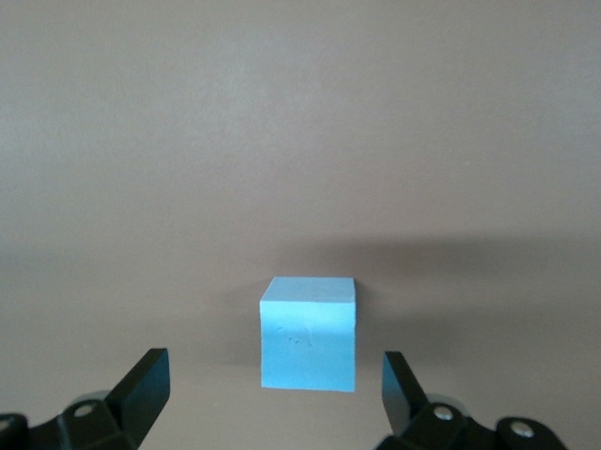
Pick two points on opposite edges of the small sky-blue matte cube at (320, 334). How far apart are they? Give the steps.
Real span ≈ 5.6 cm
Edges: (260, 333), (354, 335)
Apparent span = √((354 − 260)² + (335 − 333)²) = 94 px
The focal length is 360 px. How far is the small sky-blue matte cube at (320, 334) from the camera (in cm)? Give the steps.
Depth = focal length × real span ÷ apparent span = 360 × 5.6 ÷ 94 = 21.4 cm
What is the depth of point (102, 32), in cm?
26.9
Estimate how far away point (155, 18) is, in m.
0.264
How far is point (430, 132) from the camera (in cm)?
25.8
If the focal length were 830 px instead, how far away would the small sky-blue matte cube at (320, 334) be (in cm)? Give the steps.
Depth = focal length × real span ÷ apparent span = 830 × 5.6 ÷ 94 = 49.4 cm
